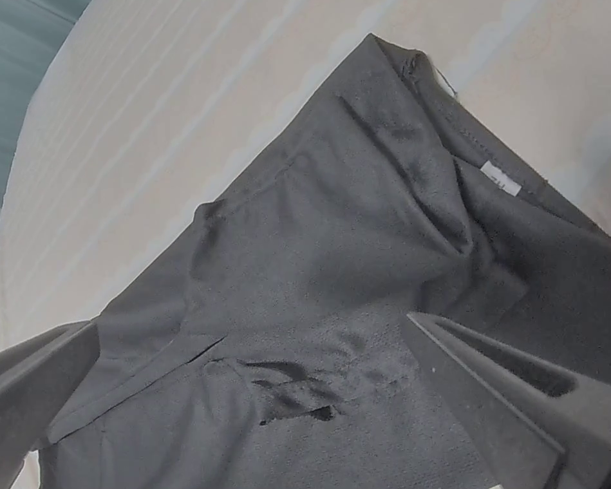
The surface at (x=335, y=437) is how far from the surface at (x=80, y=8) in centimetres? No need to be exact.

169 centimetres.

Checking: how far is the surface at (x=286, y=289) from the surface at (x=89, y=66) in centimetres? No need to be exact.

70 centimetres.

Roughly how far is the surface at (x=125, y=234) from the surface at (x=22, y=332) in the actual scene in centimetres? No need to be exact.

40 centimetres.

